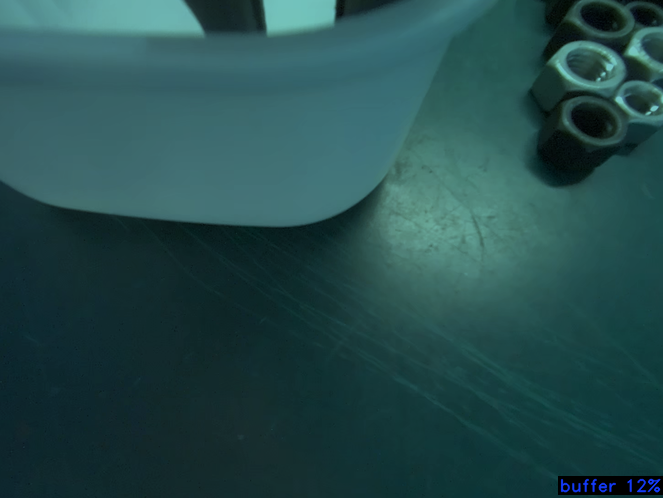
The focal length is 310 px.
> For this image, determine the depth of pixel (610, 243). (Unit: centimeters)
approximately 10.4 centimetres
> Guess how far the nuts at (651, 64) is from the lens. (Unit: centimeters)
approximately 12.0 centimetres
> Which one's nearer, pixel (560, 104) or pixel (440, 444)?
pixel (440, 444)
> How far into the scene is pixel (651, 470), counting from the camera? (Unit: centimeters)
approximately 8.1 centimetres
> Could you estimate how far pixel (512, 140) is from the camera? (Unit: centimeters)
approximately 11.7 centimetres
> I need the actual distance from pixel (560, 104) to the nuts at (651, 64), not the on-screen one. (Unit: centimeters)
approximately 3.6 centimetres
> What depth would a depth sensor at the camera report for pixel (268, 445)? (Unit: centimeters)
approximately 7.9 centimetres
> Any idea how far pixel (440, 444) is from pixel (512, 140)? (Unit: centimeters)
approximately 9.8 centimetres
